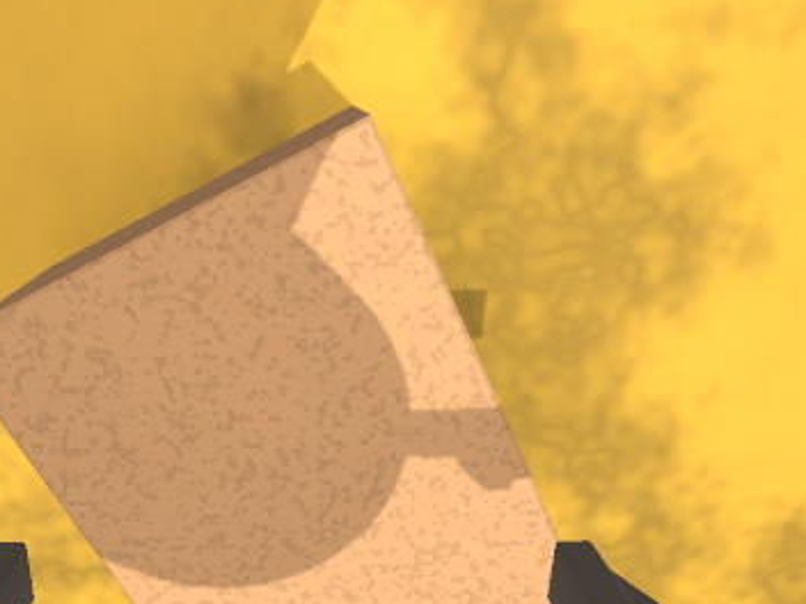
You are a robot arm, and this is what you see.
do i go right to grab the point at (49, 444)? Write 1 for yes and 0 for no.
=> 0
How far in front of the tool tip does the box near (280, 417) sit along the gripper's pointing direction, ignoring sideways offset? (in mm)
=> 30
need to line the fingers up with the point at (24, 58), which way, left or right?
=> left
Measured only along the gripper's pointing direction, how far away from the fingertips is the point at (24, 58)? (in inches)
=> 3.5
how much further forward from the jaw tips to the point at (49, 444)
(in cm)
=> 3.1
